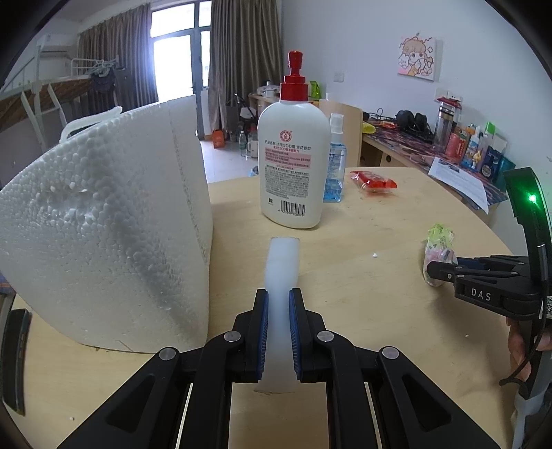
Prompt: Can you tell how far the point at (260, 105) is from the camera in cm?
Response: 209.5

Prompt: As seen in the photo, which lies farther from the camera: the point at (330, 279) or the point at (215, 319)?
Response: point at (330, 279)

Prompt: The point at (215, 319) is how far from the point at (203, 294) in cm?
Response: 3.0

